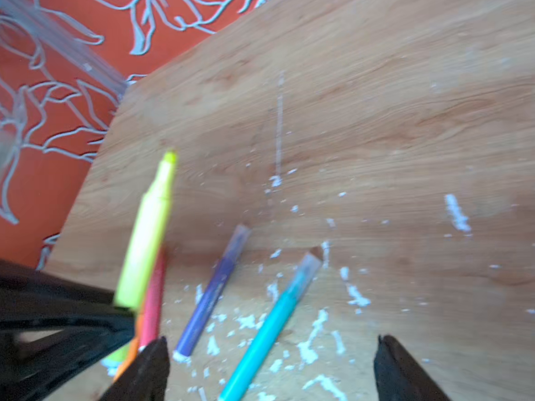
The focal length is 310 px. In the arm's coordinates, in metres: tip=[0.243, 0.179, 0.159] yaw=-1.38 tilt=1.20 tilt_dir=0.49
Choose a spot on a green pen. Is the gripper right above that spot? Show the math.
Green pen: at (272, 329)
Going straight down, the gripper lands at: (411, 383)
Gap right in the image ~ -0.096 m
Gap up in the image ~ 0.039 m
Image right, in the arm's axes = (cos(yaw), sin(yaw)) = (cos(-1.38), sin(-1.38)) = (0.190, -0.982)
Image up, in the arm's axes = (-sin(yaw), cos(yaw)) = (0.982, 0.190)
Move = gap right * image right + gap up * image up = -0.096 * (0.190, -0.982) + 0.039 * (0.982, 0.190) = (0.020, 0.102) m
Target = tip + move = (0.243, 0.179) + (0.020, 0.102) = (0.263, 0.281) m
Distance to move = sqrt(0.020**2 + 0.102**2) = 0.104 m
Lined up (within 0.02 m)? 0.104 >= 0.02, so no
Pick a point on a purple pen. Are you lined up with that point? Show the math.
Purple pen: at (211, 294)
Going straight down, the gripper lands at: (411, 383)
Gap right in the image ~ -0.170 m
Gap up in the image ~ 0.079 m
Image right, in the arm's axes = (cos(yaw), sin(yaw)) = (cos(-1.38), sin(-1.38)) = (0.190, -0.982)
Image up, in the arm's axes = (-sin(yaw), cos(yaw)) = (0.982, 0.190)
Move = gap right * image right + gap up * image up = -0.170 * (0.190, -0.982) + 0.079 * (0.982, 0.190) = (0.045, 0.182) m
Target = tip + move = (0.243, 0.179) + (0.045, 0.182) = (0.288, 0.361) m
Distance to move = sqrt(0.045**2 + 0.182**2) = 0.187 m
Lined up (within 0.02 m)? 0.187 >= 0.02, so no
